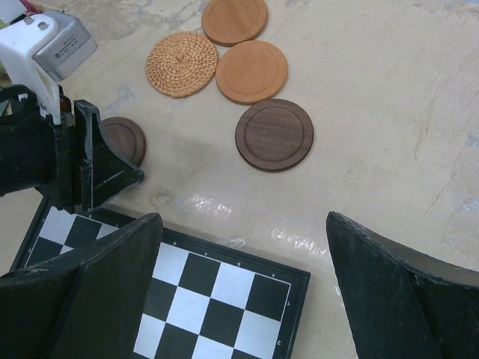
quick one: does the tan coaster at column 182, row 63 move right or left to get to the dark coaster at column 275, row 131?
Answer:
right
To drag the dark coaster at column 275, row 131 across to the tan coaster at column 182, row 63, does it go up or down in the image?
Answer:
up
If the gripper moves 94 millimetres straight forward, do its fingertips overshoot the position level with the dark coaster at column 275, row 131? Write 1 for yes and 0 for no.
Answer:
0
